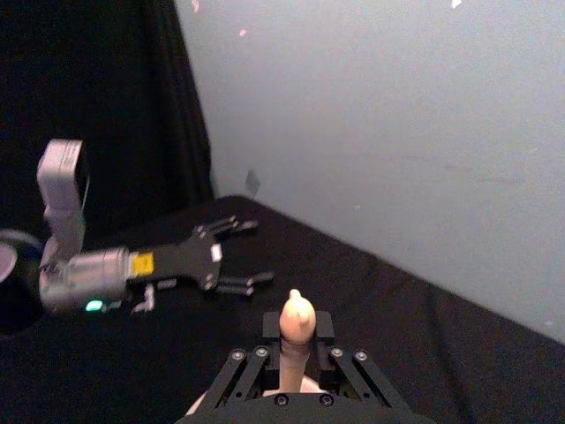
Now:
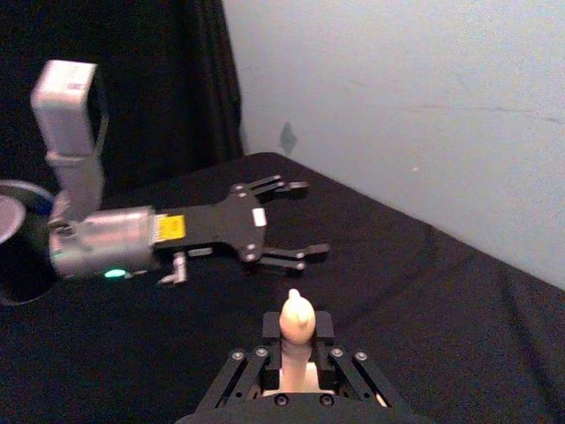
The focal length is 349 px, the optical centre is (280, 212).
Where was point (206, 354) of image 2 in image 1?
[174, 378]
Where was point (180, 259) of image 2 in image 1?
[150, 290]
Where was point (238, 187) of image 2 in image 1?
[199, 228]
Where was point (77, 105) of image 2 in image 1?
[68, 175]
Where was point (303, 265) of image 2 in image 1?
[251, 291]
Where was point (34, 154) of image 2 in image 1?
[15, 203]
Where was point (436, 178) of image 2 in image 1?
[375, 215]
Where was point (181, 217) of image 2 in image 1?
[150, 256]
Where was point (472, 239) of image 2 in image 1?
[408, 266]
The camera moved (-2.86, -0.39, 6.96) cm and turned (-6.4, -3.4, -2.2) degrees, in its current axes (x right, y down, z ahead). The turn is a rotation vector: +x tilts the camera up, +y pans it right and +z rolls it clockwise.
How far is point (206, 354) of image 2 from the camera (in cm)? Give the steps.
Match in image 1: (174, 378)
Lens distortion: small
Corrected for the turn = (174, 378) rotated by (6.4, 3.4, 2.2) degrees = (195, 327)
Disparity in y = 327 - 354 = -27 px
Pixels from centre = 327 - 212 = 115 px
Depth = (focal length × move down - pixels from centre × move ahead) / disparity = (349 × (-0.39) - 115 × 6.96) / (-27) = (-136.11 - 800.4) / (-27) = -936.51 / (-27) = 34.7 cm
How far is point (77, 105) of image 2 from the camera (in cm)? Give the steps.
Match in image 1: (68, 175)
Lens distortion: small
Corrected for the turn = (68, 175) rotated by (6.4, 3.4, 2.2) degrees = (94, 129)
Disparity in y = 129 - 105 = 24 px
Pixels from centre = 129 - 212 = -83 px
Depth = (focal length × move down - pixels from centre × move ahead) / disparity = (349 × (-0.39) - (-83) × 6.96) / 24 = (-136.11 - (-577.68)) / 24 = 441.57 / 24 = 18.4 cm
